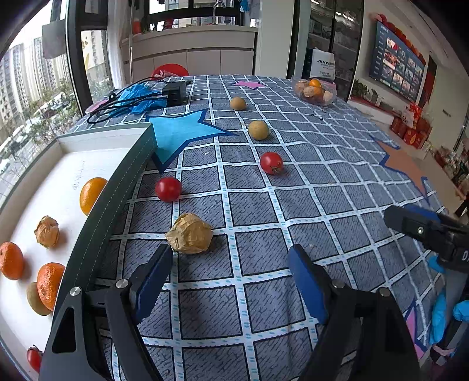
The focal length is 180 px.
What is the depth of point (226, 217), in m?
0.141
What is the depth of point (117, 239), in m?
0.123
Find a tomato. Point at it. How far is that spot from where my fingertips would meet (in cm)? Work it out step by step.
Where the fingertips would meet: pixel (229, 247), depth ≈ 13.1 cm
Tomato: pixel (168, 188), depth ≈ 14.0 cm
Ahead = object depth - fingertip depth = 14.0 - 13.1 = 0.9 cm
Right of the fingertips ≈ -4.9 cm
Down from the fingertips ≈ -4.4 cm
Total distance = √(ahead² + right² + down²) = √(0.9² + (-4.9)² + (-4.4)²) = 6.6 cm
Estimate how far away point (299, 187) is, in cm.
16.6
